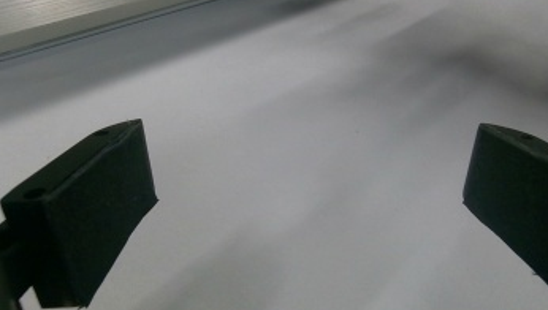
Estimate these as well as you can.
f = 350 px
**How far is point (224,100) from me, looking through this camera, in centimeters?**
About 19.0 centimeters

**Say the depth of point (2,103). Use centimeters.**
About 16.8 centimeters

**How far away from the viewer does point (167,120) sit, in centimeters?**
About 17.6 centimeters

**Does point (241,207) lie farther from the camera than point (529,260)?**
Yes

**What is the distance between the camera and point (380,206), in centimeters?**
About 16.1 centimeters

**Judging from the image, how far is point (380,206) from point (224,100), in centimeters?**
About 9.9 centimeters

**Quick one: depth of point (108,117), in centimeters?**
About 17.2 centimeters

